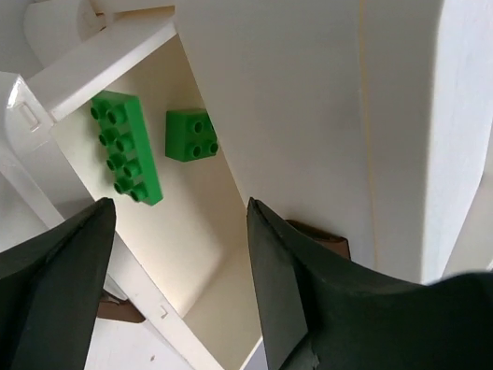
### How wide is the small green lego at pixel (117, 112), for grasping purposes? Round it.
1in

